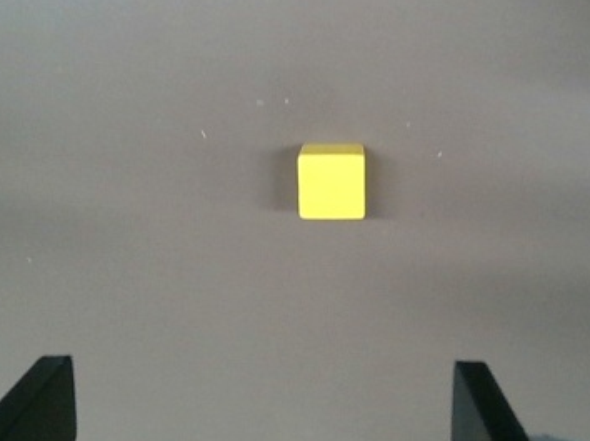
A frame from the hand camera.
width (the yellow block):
49 millimeters
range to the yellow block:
485 millimeters
